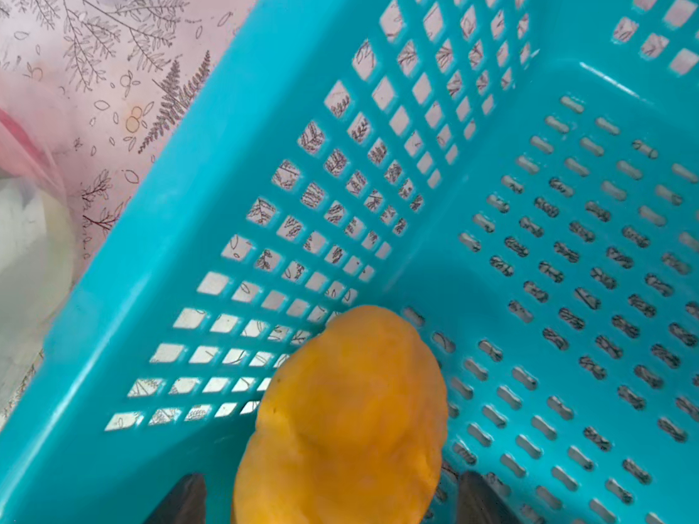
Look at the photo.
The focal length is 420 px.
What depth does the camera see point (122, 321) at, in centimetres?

about 9.2 cm

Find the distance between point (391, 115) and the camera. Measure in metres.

about 0.121 m

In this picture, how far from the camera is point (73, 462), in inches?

about 4.1 in

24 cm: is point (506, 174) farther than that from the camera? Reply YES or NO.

NO

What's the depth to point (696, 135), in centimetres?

about 15.5 cm

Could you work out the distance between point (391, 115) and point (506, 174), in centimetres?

about 7.4 cm

